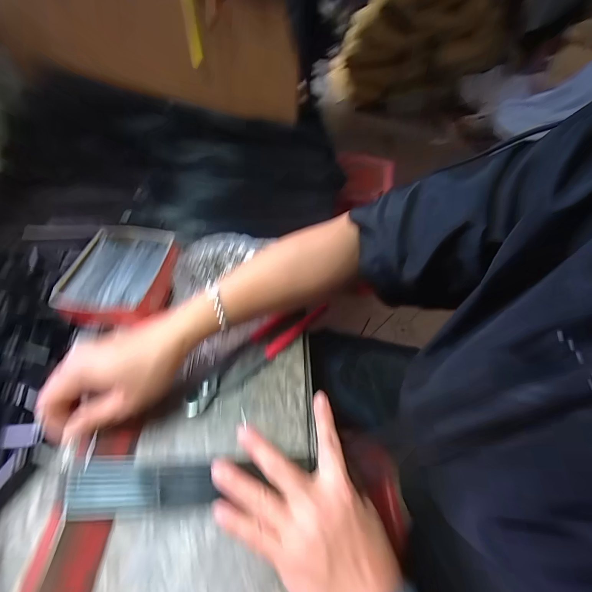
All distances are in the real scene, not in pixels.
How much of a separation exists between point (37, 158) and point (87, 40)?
262 mm

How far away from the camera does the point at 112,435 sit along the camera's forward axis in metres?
0.25

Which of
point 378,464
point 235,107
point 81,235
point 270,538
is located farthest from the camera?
point 235,107

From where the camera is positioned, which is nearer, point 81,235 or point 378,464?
point 378,464

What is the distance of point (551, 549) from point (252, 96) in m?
0.72

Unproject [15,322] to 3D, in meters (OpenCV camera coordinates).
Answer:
(-0.296, 0.028, 0.317)

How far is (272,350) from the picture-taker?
33.8 cm

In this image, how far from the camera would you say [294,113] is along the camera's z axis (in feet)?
2.16

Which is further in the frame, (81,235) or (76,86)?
(76,86)

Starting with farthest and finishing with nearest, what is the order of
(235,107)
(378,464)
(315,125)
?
1. (315,125)
2. (235,107)
3. (378,464)

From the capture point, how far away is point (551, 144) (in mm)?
204

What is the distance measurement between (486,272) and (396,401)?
0.879 feet

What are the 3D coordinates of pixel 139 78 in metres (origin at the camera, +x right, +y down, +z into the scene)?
(-0.319, -0.443, 0.613)

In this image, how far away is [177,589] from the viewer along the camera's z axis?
0.705 feet

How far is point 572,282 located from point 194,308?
0.899ft

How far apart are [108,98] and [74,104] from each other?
0.207 ft

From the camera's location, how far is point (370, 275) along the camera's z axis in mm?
297

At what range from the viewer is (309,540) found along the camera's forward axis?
0.21 meters

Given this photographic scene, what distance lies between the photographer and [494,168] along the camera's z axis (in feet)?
0.75

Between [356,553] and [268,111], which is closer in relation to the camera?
[356,553]

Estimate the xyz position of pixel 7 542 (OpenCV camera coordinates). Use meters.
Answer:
(-0.220, 0.188, 0.229)

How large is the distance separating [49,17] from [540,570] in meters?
0.98

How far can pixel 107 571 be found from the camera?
0.718 ft
